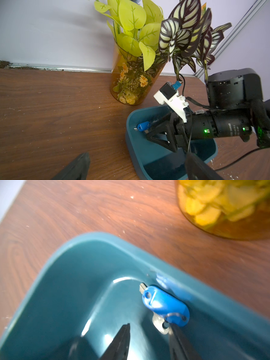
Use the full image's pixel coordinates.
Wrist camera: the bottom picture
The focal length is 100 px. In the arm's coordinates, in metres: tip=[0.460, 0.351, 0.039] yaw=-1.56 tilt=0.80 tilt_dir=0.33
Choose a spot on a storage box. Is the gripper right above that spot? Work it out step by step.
Storage box: at (89, 235)
Spot straight below the gripper: (148, 327)
Offset right in the picture: about -0.026 m
Offset up in the picture: about 0.065 m
Picture right, in the arm's axes = (cos(yaw), sin(yaw)) = (cos(-1.56), sin(-1.56)) = (0.011, -1.000)
Picture up, in the arm's axes = (-sin(yaw), cos(yaw)) = (1.000, 0.011)
Move = offset right * picture right + offset up * picture up = -0.026 * (0.011, -1.000) + 0.065 * (1.000, 0.011) = (0.065, 0.027) m
Target = tip + move = (0.460, 0.351) + (0.065, 0.027) = (0.525, 0.378) m
Distance to move = sqrt(0.065^2 + 0.027^2) = 0.070 m
Lined up (within 0.02 m)? 0.070 >= 0.02, so no
